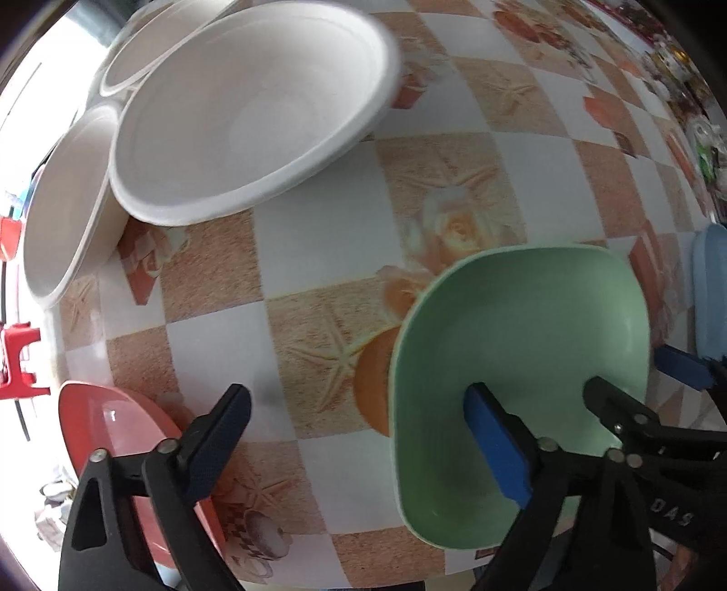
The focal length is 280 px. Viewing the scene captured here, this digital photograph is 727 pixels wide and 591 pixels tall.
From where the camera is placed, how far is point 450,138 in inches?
4.52

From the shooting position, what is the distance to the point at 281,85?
116 mm

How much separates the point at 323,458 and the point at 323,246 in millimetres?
96

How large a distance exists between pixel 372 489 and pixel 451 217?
0.133 m

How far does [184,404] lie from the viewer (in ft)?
0.394

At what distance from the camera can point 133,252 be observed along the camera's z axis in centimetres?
12.3

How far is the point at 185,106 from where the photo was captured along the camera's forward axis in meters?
0.106

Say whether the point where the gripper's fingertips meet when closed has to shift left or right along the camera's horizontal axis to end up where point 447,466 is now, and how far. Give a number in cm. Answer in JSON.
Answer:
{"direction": "right", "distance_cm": 4.1}

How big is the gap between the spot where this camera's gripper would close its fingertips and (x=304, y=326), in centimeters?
4.0

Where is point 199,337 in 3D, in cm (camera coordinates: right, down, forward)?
(-7.9, 1.2, 11.9)

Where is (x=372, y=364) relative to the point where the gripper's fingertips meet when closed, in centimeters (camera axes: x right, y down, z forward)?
(0.5, -1.3, -1.4)

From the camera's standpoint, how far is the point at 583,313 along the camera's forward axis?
0.360 feet

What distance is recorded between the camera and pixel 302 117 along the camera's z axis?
0.382 feet

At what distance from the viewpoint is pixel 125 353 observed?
0.123 meters

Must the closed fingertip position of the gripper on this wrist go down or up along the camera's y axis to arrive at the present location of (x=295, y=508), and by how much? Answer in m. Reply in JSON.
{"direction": "down", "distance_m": 0.068}

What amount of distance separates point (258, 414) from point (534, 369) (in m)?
0.133

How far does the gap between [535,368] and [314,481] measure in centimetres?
12.0

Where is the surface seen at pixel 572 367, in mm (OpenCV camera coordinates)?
(109, 28, 111)

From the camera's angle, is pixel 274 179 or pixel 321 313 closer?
pixel 274 179

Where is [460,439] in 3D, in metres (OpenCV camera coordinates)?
(0.046, 0.058, 0.113)

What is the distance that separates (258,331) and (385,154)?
3.98 inches

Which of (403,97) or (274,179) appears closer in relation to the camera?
(274,179)

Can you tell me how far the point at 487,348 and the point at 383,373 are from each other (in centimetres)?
4.7

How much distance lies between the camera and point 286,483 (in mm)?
117
